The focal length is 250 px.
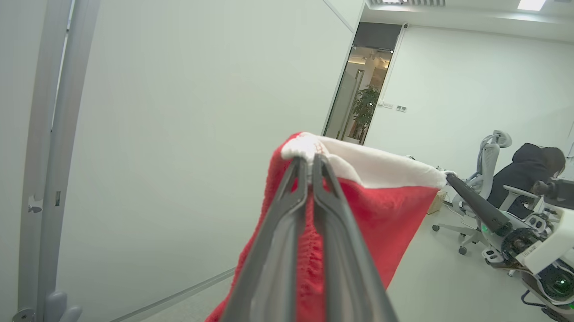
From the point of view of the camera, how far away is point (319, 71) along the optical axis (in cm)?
105.3

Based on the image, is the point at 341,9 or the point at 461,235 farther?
the point at 461,235

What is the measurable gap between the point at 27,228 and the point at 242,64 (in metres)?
0.629

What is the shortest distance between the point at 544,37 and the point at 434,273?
354.7cm

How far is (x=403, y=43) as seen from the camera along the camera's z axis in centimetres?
399.5

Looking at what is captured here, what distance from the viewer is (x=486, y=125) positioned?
10.629ft

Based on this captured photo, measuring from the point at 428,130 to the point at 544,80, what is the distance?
5.031 ft

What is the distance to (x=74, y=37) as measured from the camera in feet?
1.456

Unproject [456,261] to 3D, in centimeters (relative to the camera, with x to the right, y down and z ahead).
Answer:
(144.1, 85.5, 201.6)

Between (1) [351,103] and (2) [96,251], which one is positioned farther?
(1) [351,103]

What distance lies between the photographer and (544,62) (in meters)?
2.866

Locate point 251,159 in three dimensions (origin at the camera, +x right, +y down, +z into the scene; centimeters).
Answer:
(-13.2, -0.7, 92.3)

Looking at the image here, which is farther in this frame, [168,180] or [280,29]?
[280,29]

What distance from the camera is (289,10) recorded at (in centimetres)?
81.3

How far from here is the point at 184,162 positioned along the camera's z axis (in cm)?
72.1

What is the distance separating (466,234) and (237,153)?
8.598 feet

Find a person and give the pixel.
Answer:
(532, 174)

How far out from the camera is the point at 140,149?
615 millimetres

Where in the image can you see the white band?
(376, 167)
